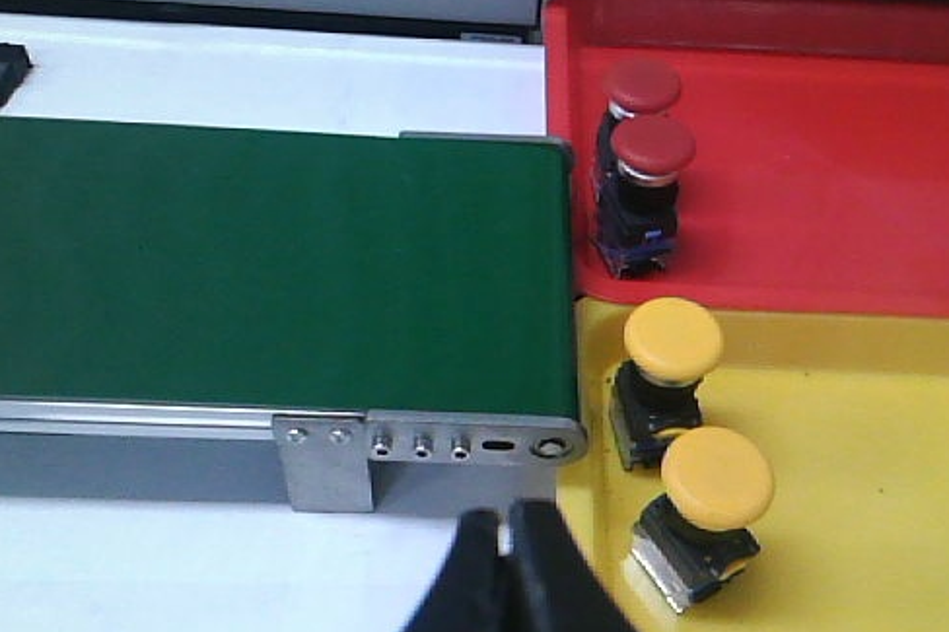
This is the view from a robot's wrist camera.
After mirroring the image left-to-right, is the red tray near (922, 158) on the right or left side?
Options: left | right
left
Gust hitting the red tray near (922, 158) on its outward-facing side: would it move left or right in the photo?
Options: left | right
left
